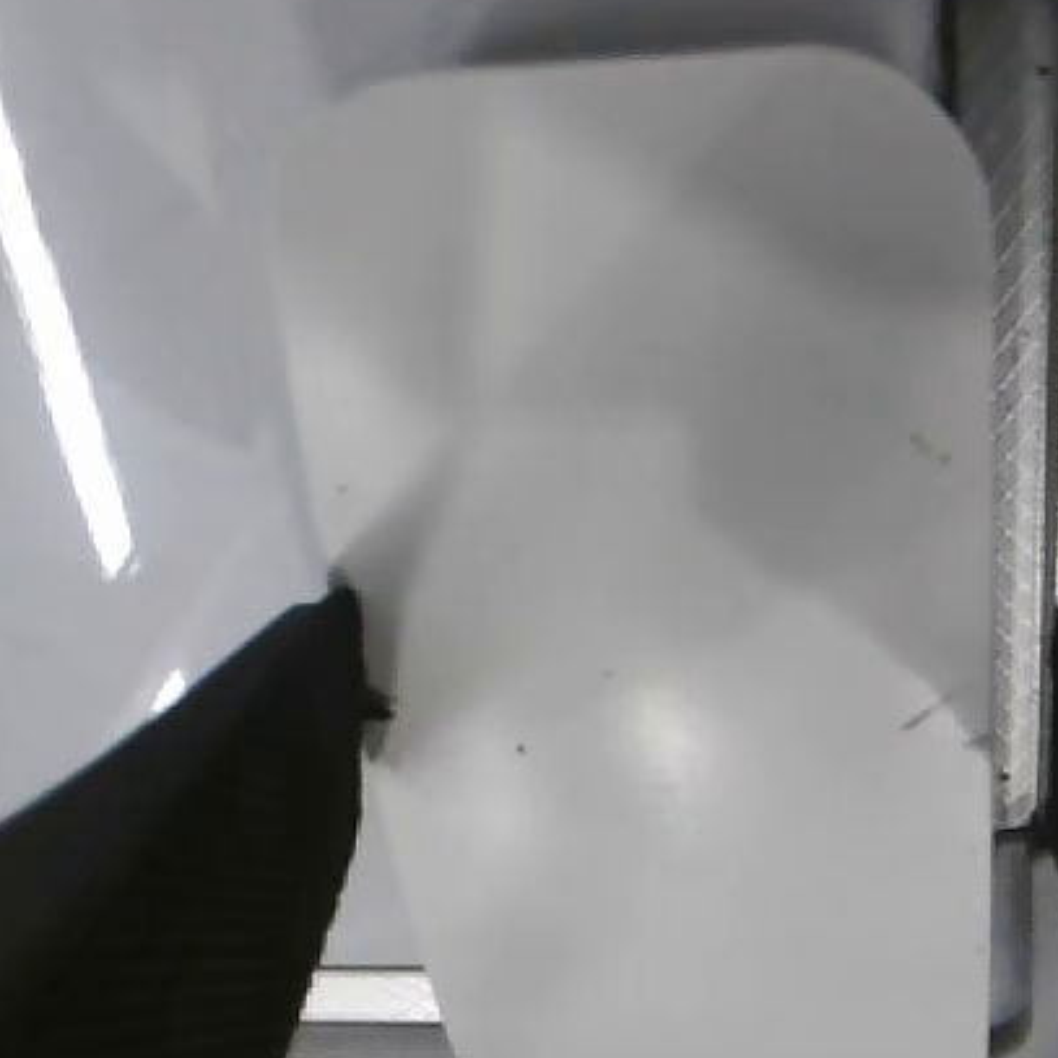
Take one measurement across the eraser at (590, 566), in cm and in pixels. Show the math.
Actual size ≈ 6.3 cm
Edge pixels: (339, 566), (986, 566)
Size in pixels = 986 - 339 = 647 px
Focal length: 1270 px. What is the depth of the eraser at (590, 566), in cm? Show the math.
Depth = focal length * actual size / size in pixels = 1270 * 6.3 / 647 = 12.4 cm
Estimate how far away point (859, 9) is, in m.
0.132
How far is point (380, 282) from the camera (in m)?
0.118
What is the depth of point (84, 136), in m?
0.145
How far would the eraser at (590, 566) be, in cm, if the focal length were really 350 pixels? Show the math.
Depth = focal length * actual size / size in pixels = 350 * 6.3 / 647 = 3.4 cm
